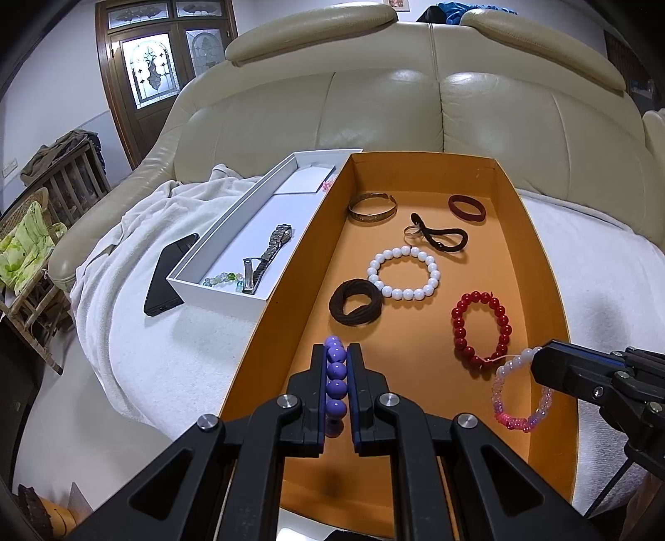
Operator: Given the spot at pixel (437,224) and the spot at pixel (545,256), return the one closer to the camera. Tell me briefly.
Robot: The spot at pixel (545,256), by the look of it.
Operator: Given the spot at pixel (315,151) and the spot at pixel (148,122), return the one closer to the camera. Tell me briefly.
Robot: The spot at pixel (315,151), by the look of it.
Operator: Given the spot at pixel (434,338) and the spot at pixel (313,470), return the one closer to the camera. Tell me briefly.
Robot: The spot at pixel (313,470), by the look of it.
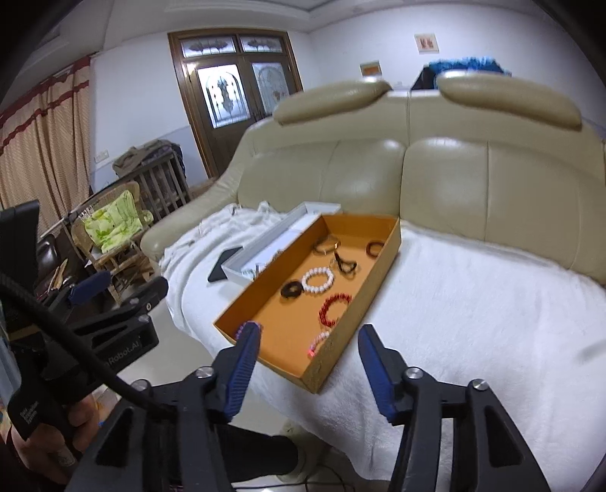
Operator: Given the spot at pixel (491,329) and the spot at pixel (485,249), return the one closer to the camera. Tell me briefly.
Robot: The spot at pixel (491,329), by the look of it.
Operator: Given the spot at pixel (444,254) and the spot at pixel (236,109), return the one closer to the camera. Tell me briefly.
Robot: The spot at pixel (444,254), by the look of it.
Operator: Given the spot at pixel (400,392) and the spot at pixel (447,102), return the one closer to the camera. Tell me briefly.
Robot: The spot at pixel (400,392), by the look of it.
